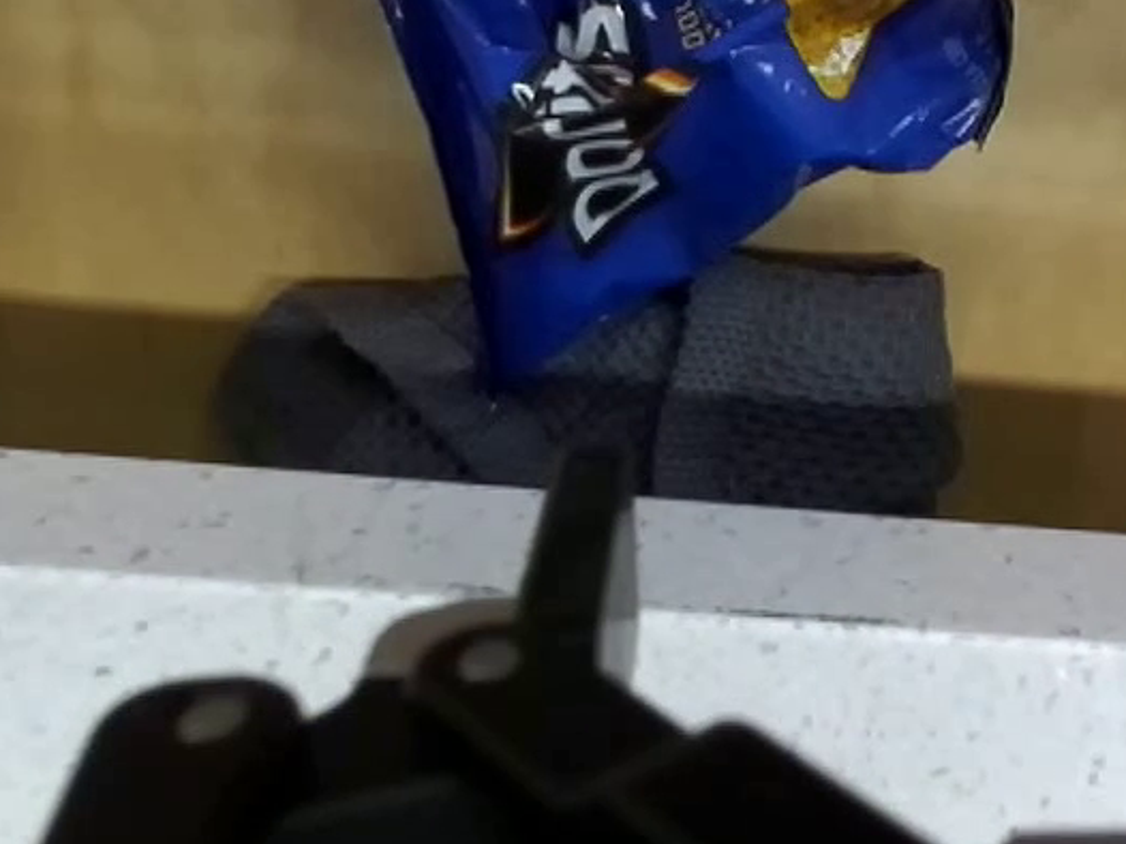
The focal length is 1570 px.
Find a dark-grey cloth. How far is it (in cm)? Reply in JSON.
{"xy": [771, 384], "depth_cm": 35.8}
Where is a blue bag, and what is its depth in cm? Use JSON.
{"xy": [705, 24], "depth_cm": 30.9}
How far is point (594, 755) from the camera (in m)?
0.100
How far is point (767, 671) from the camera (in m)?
0.249
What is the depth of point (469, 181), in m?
0.322
